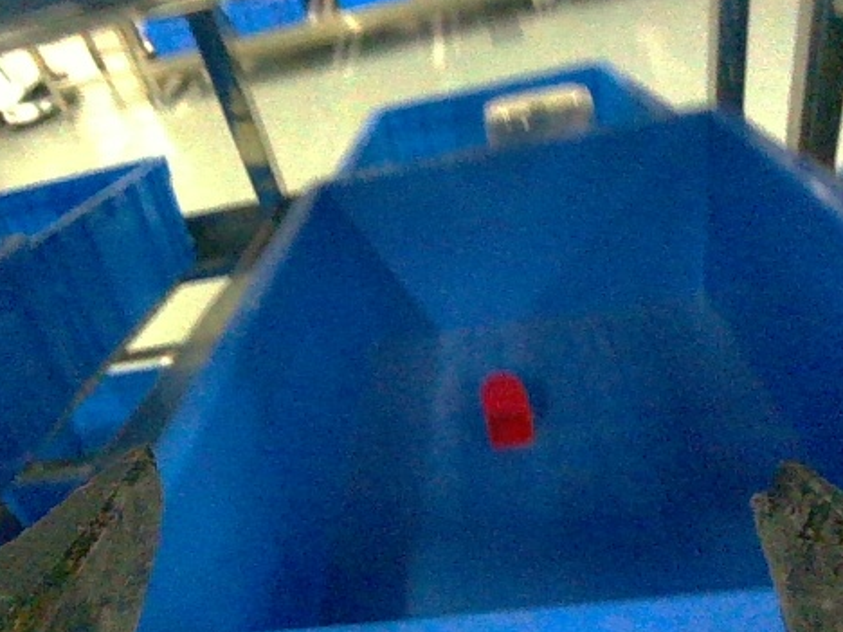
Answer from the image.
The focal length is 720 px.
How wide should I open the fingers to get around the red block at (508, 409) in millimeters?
Just about 32 millimetres.
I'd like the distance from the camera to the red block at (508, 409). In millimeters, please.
The camera is 522 millimetres from the red block at (508, 409).
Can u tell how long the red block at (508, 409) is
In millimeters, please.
I'd put the red block at (508, 409) at 58 millimetres.
